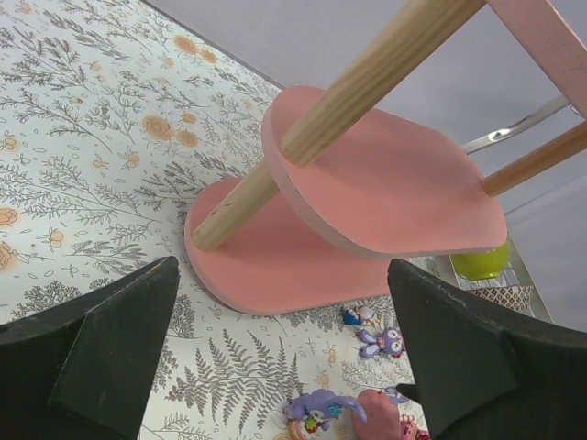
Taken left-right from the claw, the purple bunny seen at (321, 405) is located 3.6 centimetres to the right.
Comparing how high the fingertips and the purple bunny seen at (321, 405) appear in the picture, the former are higher.
